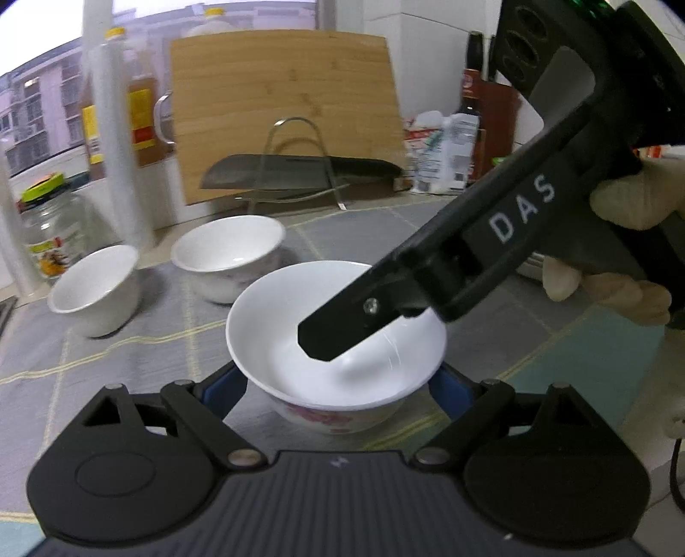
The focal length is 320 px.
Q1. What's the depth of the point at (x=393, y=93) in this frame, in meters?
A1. 0.455

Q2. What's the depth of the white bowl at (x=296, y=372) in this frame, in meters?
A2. 0.169

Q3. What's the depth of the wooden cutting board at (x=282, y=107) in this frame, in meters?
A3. 0.391

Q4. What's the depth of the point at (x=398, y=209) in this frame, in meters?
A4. 0.476

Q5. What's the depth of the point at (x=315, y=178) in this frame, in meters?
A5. 0.430

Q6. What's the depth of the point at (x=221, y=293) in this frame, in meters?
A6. 0.266

